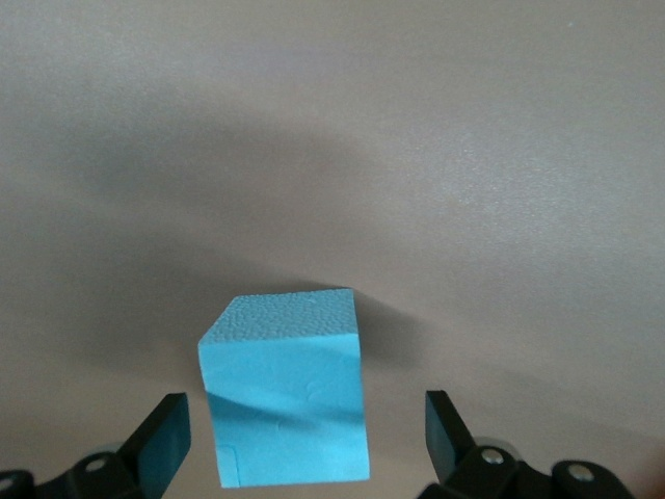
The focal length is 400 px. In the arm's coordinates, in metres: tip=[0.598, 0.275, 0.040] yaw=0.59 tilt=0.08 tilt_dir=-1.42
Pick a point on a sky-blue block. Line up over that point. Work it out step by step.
Sky-blue block: at (286, 405)
Spot straight below the gripper: (308, 397)
Gap right in the image ≈ -0.006 m
Gap up in the image ≈ 0.009 m
Image right, in the arm's axes = (cos(yaw), sin(yaw)) = (cos(0.59), sin(0.59)) = (0.831, 0.556)
Image up, in the arm's axes = (-sin(yaw), cos(yaw)) = (-0.556, 0.831)
Move = gap right * image right + gap up * image up = -0.006 * (0.831, 0.556) + 0.009 * (-0.556, 0.831) = (-0.010, 0.004) m
New position = tip + move = (0.598, 0.275) + (-0.010, 0.004) = (0.588, 0.279) m
Distance to move = sqrt((-0.010)^2 + 0.004^2) = 0.011 m
Lined up before moving (within 0.02 m)? 0.011 < 0.02, so yes
